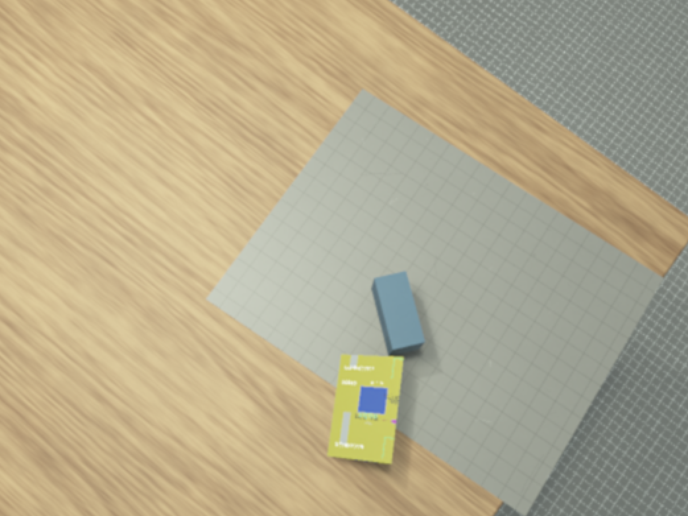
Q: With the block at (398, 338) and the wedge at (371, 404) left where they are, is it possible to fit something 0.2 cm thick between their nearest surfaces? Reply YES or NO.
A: YES.
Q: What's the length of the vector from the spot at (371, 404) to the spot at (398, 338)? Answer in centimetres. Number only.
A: 6.3
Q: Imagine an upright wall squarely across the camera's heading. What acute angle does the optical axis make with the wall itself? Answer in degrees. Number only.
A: 16
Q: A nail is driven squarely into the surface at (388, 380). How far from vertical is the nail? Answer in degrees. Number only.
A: 32
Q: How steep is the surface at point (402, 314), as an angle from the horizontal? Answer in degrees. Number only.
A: 0
